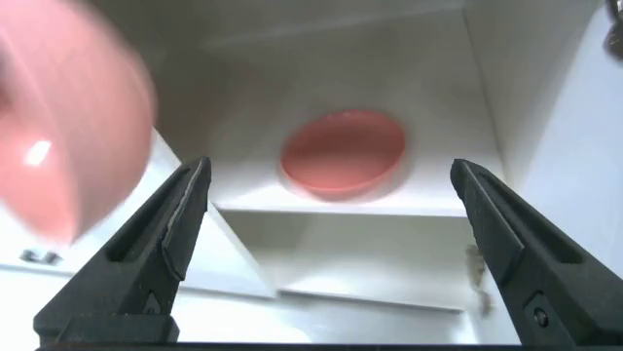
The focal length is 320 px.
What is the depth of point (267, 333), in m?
0.709
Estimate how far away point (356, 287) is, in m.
0.602
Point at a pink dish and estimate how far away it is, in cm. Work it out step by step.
Pixel: (343, 151)
Endpoints: (280, 155), (404, 155)
Size in pixels = 404 - 280 = 124 px
Actual size ≈ 17.2 cm
Distance = focal length * actual size / size in pixels = 320 * 17.2 / 124 = 44.4 cm
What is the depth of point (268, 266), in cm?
67.4
